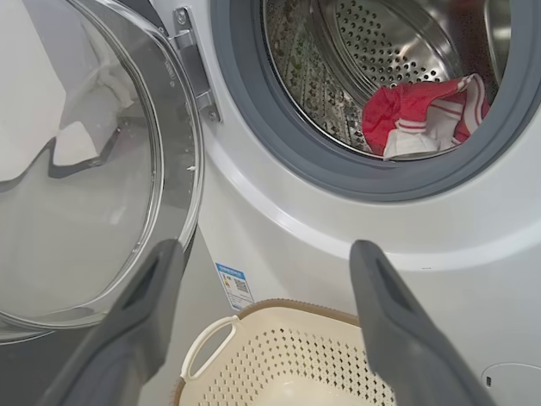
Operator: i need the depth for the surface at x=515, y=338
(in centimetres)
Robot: Approximately 42.2cm.
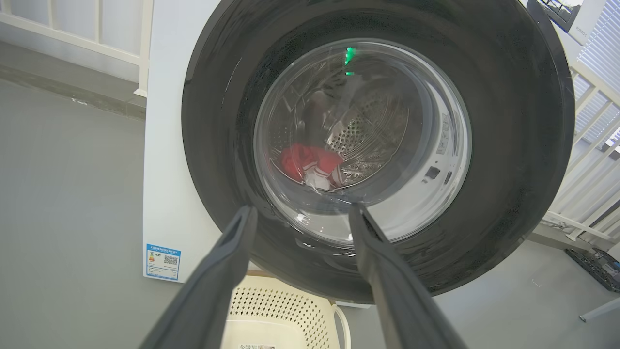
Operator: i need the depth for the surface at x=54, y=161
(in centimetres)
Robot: Approximately 65.2cm.
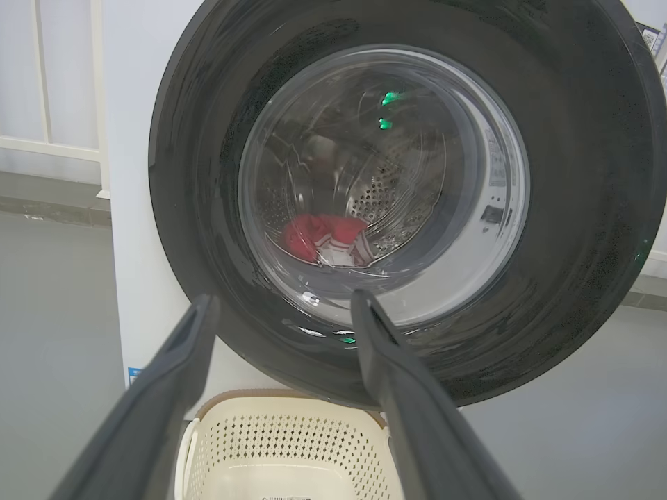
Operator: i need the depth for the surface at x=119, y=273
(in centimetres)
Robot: Approximately 40.7cm.
